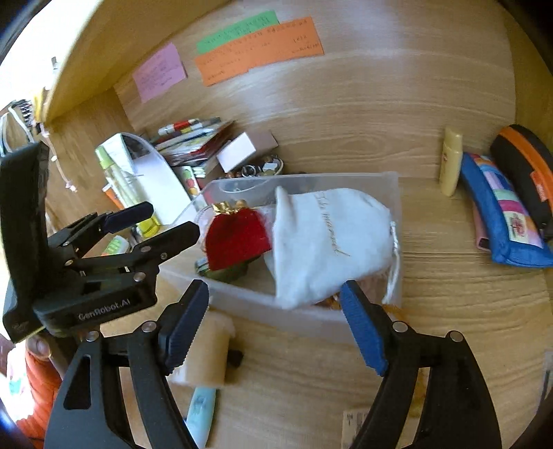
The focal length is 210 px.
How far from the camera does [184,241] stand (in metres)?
0.146

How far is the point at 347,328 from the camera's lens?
0.130 metres

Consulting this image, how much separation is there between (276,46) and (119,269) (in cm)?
32.8

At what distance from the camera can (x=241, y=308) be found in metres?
0.190

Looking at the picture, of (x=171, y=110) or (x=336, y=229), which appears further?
(x=171, y=110)

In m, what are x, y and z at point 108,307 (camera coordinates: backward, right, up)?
(-0.081, -0.086, -0.040)

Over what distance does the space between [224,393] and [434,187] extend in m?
0.394

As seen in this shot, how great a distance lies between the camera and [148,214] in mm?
194

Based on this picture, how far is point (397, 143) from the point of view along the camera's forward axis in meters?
0.268

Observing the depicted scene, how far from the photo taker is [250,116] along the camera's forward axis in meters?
0.327

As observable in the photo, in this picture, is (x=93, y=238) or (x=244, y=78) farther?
(x=244, y=78)

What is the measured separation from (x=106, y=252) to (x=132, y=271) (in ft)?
1.254

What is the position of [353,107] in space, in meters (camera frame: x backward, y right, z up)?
(-0.260, 0.117, 0.179)

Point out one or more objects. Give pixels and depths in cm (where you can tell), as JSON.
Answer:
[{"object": "clear plastic bin", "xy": [262, 304]}, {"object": "white drawstring pouch", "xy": [325, 241], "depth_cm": 14.3}, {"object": "red velvet pouch", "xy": [237, 237], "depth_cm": 23.0}]

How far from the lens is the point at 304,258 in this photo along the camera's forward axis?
14.2 cm

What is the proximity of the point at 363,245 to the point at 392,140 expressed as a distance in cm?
23.7

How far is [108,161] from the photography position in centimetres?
29.5

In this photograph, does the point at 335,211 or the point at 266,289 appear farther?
the point at 266,289
